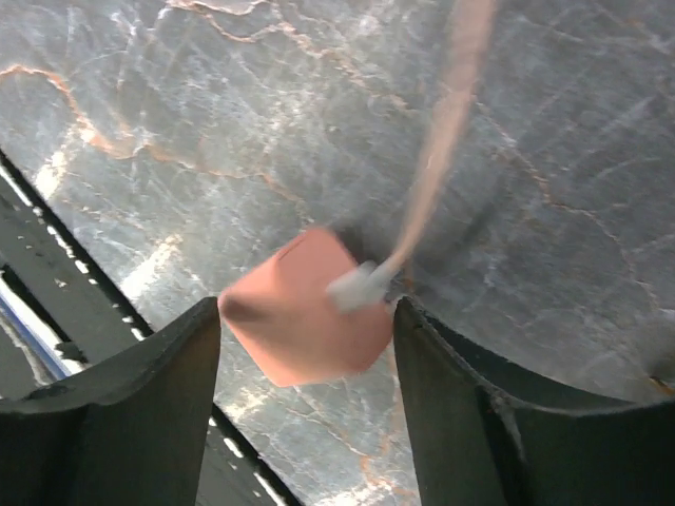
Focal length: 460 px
Question: Report the point-to-point distance between the point at (353, 372) and the point at (494, 344).
(1) 4.8 centimetres (2) 1.4 centimetres (3) 0.8 centimetres (4) 2.6 centimetres
Answer: 1

Question: Between the point at (282, 220) and the point at (457, 116), what's closest to the camera?
(1) the point at (457, 116) (2) the point at (282, 220)
Answer: 1

Question: Tell me the distance from the viewpoint to the point at (14, 103).
(1) 30.8 centimetres (2) 18.7 centimetres
Answer: 2

Question: Give an estimate of the distance between the point at (457, 116) and the point at (14, 103).
(1) 18.2 centimetres (2) 9.4 centimetres
Answer: 1

Question: which is deeper the point at (215, 213) or the point at (353, 372)
(1) the point at (215, 213) (2) the point at (353, 372)
Answer: 1

Question: Along the viewing direction, how far away is the point at (649, 81)?
(1) 38.2 centimetres (2) 12.1 centimetres (3) 21.5 centimetres (4) 6.8 centimetres
Answer: 2

Question: I'm wondering how far the point at (649, 81) is from the point at (215, 213).
(1) 3.1 centimetres (2) 13.9 centimetres (3) 29.7 centimetres (4) 6.5 centimetres
Answer: 2

